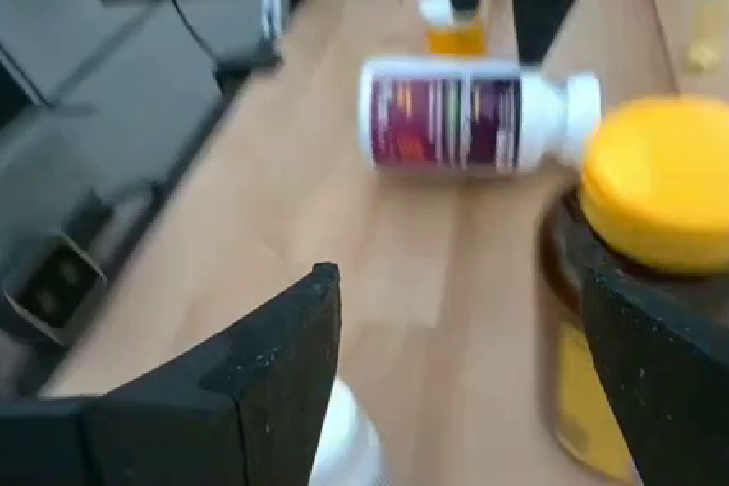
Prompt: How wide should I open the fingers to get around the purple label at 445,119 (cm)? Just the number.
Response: 5

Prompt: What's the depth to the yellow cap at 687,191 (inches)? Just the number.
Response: 5

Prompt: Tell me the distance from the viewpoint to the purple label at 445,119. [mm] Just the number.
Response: 275

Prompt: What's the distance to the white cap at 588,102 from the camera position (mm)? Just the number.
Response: 279

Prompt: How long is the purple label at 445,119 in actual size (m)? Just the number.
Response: 0.08

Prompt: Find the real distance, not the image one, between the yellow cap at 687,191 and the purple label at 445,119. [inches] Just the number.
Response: 7

